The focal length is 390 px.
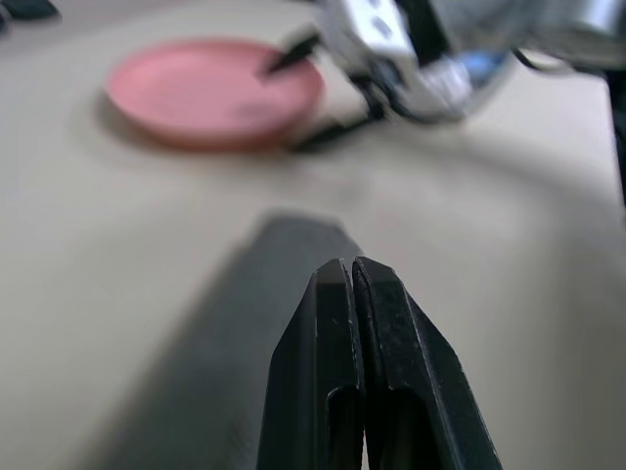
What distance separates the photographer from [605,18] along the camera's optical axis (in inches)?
8.74

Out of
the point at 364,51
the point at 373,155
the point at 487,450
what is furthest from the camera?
the point at 373,155

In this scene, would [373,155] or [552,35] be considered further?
[373,155]

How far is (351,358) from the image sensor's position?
0.201 feet

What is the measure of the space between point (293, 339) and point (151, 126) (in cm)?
27.5

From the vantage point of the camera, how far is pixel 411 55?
23.8 centimetres

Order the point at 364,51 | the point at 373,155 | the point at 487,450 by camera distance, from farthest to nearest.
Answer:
the point at 373,155 → the point at 364,51 → the point at 487,450

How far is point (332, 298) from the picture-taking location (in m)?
0.073

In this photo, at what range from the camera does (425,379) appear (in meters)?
0.059

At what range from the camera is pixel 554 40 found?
0.787ft

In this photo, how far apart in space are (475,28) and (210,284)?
0.753ft

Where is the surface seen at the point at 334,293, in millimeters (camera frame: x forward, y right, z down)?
(74, 4, 11)

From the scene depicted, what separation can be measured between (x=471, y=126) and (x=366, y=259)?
34.4cm

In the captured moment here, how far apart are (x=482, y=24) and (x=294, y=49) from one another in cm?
13.8

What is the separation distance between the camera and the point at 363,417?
6.0cm

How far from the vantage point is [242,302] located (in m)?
0.205

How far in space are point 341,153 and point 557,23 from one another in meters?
0.165

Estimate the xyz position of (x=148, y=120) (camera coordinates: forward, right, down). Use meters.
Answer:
(0.292, -0.125, -0.089)

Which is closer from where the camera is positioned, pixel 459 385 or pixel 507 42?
pixel 459 385

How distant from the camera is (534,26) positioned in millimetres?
239

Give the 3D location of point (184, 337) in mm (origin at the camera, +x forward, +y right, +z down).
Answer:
(189, -63, 49)
